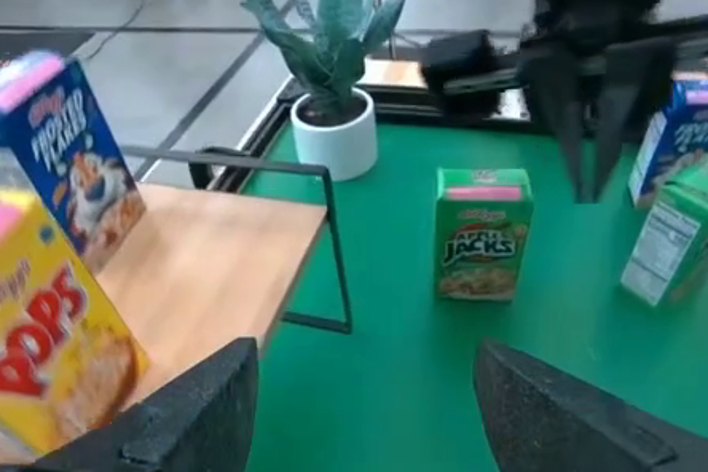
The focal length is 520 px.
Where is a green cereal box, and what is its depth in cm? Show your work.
Position in the image: (483, 195)
Edge pixels: (436, 235), (527, 235)
Size in pixels = 527 - 436 = 91 px
True size ≈ 7.1 cm
Depth = focal length * true size / size in pixels = 520 * 7.1 / 91 = 40.6 cm
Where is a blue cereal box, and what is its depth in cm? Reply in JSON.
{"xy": [26, 121], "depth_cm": 28.5}
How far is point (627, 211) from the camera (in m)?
0.534
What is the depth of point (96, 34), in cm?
344.2
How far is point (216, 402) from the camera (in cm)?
7.7
